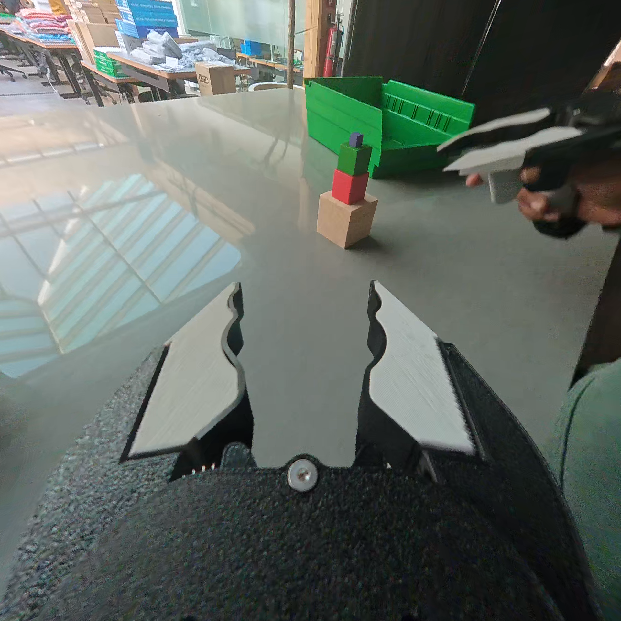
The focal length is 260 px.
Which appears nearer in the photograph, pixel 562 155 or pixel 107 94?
pixel 562 155

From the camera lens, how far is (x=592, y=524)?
0.382ft

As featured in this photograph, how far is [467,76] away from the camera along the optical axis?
2.041m

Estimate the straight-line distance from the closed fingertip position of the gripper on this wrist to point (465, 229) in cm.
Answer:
33.6

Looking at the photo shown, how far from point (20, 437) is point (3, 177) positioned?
46.6cm

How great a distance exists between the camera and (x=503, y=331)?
9.98 inches

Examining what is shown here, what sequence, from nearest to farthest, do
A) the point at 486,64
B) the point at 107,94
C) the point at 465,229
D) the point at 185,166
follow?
the point at 465,229
the point at 185,166
the point at 486,64
the point at 107,94

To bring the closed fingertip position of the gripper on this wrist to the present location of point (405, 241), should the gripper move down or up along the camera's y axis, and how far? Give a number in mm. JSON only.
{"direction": "up", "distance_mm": 78}

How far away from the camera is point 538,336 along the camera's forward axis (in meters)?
0.252

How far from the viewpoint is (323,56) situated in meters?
2.141

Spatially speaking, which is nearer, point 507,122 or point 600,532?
point 600,532

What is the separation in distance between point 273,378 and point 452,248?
11.41 inches

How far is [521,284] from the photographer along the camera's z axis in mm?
303

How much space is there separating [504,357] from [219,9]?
21.601 feet

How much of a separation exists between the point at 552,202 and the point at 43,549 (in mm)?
406

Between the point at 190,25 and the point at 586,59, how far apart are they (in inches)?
234.58

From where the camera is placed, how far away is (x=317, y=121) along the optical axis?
56.5 cm

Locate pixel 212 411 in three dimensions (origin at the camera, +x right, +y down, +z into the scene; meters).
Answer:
(-0.026, 0.027, 0.068)

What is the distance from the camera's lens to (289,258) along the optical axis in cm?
31.0

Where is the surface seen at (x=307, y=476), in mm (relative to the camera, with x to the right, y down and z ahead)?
(-1, 34, 53)

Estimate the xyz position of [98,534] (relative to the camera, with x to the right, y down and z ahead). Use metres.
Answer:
(-0.039, 0.041, 0.047)

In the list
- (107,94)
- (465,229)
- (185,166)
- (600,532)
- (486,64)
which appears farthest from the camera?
(107,94)

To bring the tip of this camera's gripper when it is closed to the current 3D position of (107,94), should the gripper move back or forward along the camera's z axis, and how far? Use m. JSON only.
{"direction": "forward", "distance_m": 3.780}

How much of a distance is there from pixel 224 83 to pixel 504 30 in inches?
84.45

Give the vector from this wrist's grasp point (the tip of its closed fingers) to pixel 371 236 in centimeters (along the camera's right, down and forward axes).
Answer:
(8.2, -8.6, 19.9)

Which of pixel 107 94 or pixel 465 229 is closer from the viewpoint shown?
pixel 465 229

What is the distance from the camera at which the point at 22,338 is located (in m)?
0.218
